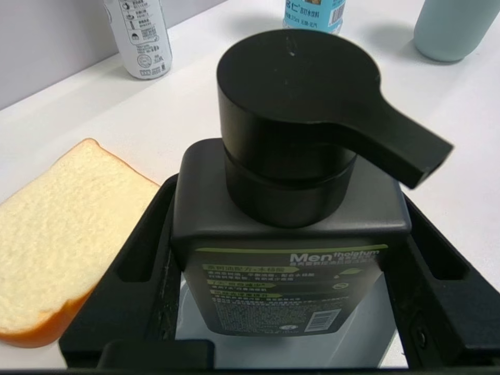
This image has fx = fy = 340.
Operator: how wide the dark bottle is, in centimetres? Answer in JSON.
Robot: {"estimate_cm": 6.6}
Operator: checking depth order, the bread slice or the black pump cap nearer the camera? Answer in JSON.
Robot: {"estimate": "black pump cap"}
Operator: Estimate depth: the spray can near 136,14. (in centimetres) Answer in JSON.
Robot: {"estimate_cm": 28.6}
